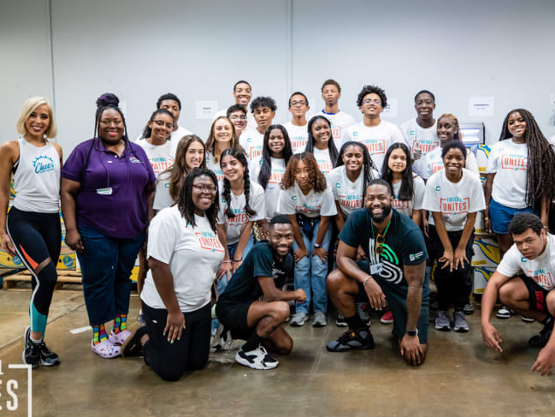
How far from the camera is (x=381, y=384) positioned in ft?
9.41

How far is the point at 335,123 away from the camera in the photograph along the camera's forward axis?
15.7ft

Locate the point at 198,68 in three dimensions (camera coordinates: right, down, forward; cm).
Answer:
(-93, -168, 630)

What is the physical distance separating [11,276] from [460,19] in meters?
5.36

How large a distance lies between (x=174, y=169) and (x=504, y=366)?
97.7 inches

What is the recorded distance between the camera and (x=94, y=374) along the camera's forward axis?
320cm

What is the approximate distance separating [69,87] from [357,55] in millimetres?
3587

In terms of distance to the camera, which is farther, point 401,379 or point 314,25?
point 314,25

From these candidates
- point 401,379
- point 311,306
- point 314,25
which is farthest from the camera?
point 314,25

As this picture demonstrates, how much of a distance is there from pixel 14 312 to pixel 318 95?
3.69m

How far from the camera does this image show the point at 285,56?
6.01 metres

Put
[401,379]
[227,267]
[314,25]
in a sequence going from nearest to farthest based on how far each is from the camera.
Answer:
[401,379]
[227,267]
[314,25]

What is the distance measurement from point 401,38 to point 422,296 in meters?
3.55

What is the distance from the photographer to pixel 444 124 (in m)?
4.00

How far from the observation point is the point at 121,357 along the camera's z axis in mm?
3447

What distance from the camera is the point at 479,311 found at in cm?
412

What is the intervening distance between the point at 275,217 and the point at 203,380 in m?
1.02

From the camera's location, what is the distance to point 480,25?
5.52 metres

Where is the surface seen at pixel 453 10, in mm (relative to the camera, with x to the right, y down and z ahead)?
(1972, -2216, 5559)

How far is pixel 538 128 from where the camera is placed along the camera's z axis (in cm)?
372

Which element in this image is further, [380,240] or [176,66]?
[176,66]

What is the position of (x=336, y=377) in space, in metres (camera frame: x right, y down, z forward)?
(0.35, 0.98, 2.99)
